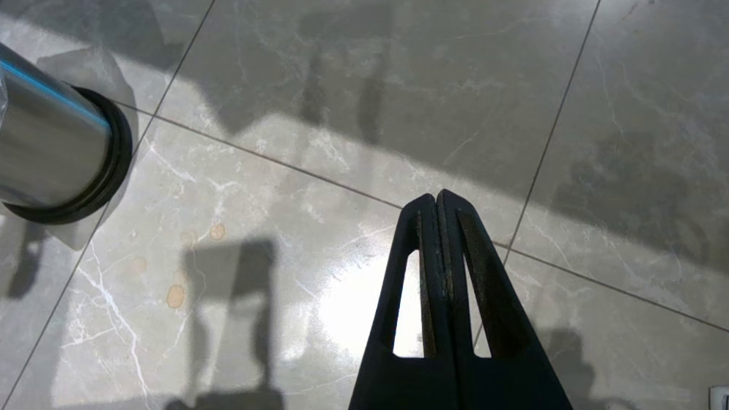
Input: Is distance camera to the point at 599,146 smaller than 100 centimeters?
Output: Yes.
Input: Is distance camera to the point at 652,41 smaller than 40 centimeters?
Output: No.
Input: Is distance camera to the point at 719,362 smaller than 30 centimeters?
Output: No.
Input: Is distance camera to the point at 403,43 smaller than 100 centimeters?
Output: Yes.
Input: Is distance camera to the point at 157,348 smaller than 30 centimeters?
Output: No.
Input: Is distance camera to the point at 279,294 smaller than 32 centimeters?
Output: No.
